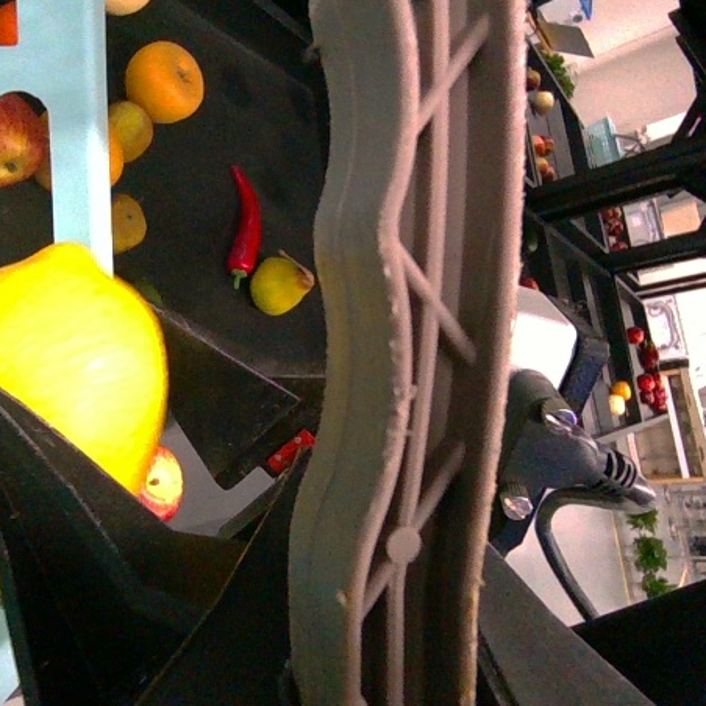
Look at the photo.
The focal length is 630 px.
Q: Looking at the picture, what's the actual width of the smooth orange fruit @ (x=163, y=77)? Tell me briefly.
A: I'd say 0.080 metres.
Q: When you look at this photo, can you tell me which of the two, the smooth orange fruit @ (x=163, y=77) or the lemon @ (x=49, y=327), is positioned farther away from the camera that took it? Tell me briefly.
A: The smooth orange fruit, it's more distant.
